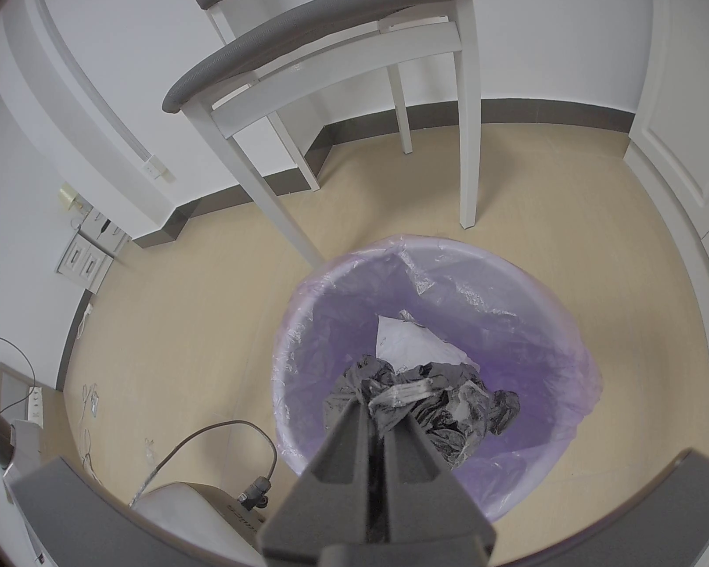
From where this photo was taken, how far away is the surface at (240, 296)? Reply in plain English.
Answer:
Looks like 60.2 cm.
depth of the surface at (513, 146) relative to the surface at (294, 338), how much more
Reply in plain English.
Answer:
The gap is 33.5 cm.
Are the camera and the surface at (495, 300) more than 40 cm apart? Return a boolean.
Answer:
False
